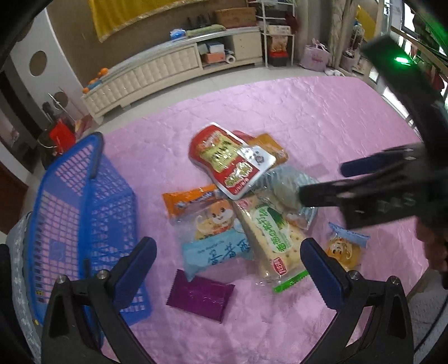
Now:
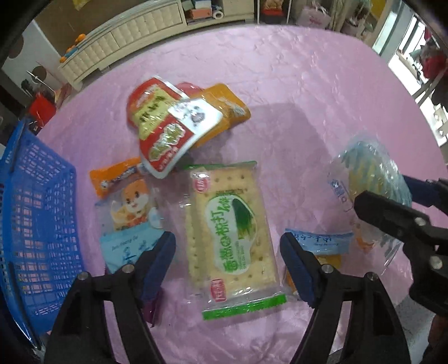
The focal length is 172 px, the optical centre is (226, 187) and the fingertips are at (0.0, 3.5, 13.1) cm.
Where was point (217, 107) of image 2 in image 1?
[268, 151]
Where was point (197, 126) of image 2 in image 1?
[260, 165]
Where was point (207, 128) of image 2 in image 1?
[267, 165]
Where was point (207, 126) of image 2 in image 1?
[267, 166]
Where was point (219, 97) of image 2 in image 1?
[266, 144]
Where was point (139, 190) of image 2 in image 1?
[224, 207]
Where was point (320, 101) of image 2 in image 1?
[332, 143]
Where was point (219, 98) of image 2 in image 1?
[266, 145]
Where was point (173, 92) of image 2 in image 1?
[234, 139]
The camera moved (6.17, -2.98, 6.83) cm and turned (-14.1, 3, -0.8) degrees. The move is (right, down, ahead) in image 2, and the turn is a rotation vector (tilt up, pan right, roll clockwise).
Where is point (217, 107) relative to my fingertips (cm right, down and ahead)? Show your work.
Same point in image 1: (268, 151)
Lens distortion: small
Without the rotation = (268, 151) rotated by (14.1, -3, 0.8) degrees = (263, 105)
Disparity in x = 263 − 217 = 46 px
Pixels from centre = 263 − 226 = 37 px
Depth = (focal length × move right − pixels from centre × move ahead) ÷ disparity = (172 × 6.17 − 37 × 6.83) ÷ 46 = (1061.24 − 252.71) ÷ 46 = 808.53 ÷ 46 = 17.6 cm
Right of the camera ≈ -1.0 cm
Down from the camera ≈ -9.0 cm
Offset = (right, down, depth) − fingertips = (-1.0, -9.0, 17.6) − (0.0, 3.5, 13.1) = (-1.0, -12.5, 4.5) cm
Would the fingertips close on that exact spot? no
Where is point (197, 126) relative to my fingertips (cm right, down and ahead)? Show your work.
Same point in image 1: (260, 165)
Lens distortion: small
Without the rotation = (260, 165) rotated by (14.1, -3, 0.8) degrees = (253, 121)
Disparity in x = 253 − 197 = 56 px
Pixels from centre = 253 − 226 = 27 px
Depth = (focal length × move right − pixels from centre × move ahead) ÷ disparity = (172 × 6.17 − 27 × 6.83) ÷ 56 = (1061.24 − 184.41) ÷ 56 = 876.83 ÷ 56 = 15.7 cm
Right of the camera ≈ -2.8 cm
Down from the camera ≈ -5.8 cm
Offset = (right, down, depth) − fingertips = (-2.8, -5.8, 15.7) − (0.0, 3.5, 13.1) = (-2.8, -9.3, 2.6) cm
Would the fingertips close on that exact spot? no
